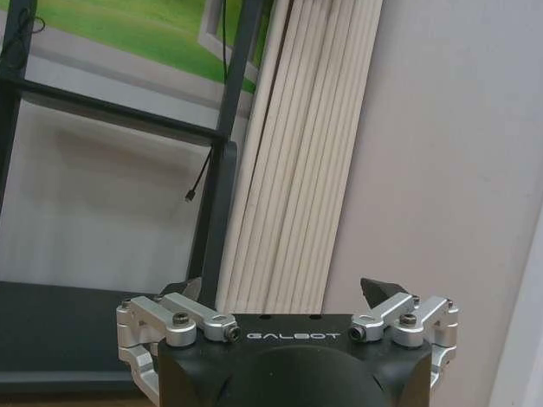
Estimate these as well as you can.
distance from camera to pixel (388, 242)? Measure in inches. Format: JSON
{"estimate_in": 38.2}
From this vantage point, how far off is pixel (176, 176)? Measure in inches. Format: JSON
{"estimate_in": 41.9}
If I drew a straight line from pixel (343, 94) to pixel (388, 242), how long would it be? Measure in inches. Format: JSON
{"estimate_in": 19.3}
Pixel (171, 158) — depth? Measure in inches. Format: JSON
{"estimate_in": 41.4}
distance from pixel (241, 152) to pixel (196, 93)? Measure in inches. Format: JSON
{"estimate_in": 9.1}
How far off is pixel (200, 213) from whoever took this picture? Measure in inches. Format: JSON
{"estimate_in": 38.5}
